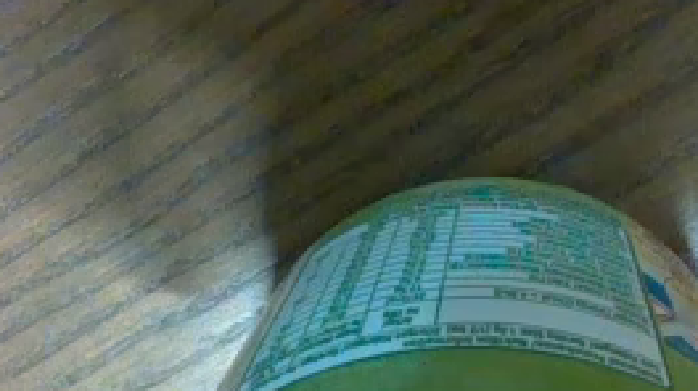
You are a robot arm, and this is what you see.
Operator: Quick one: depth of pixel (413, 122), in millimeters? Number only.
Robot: 116
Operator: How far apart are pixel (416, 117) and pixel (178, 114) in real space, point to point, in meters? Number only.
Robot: 0.03
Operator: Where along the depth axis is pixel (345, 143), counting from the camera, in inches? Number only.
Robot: 5
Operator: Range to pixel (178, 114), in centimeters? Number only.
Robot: 12
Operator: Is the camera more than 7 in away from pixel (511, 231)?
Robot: no
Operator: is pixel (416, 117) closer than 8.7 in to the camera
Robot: yes
